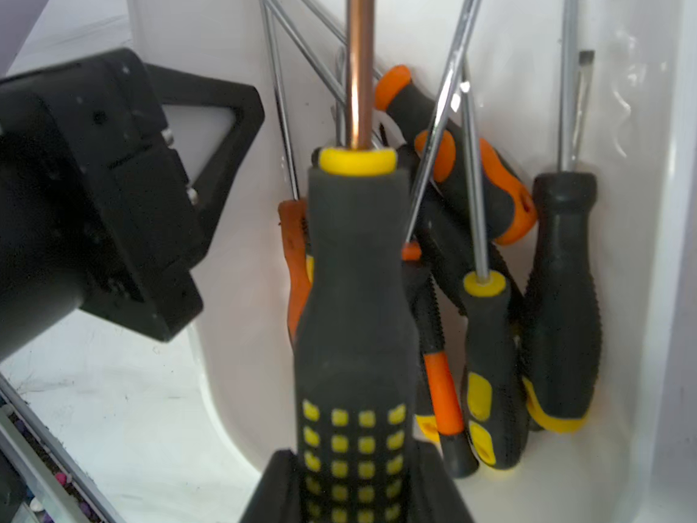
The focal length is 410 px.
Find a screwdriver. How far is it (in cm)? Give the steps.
Pixel: (497, 427)
Edge pixels: (472, 97), (501, 469)
Size in pixels = √((501 − 472)² + (469 − 97)²) = 373 px
True size ≈ 13.2 cm
Distance from the camera = focal length × true size ÷ size in pixels = 410 × 13.2 ÷ 373 = 14.5 cm
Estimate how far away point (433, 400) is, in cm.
17.0
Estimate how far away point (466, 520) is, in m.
0.061
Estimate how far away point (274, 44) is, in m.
0.197
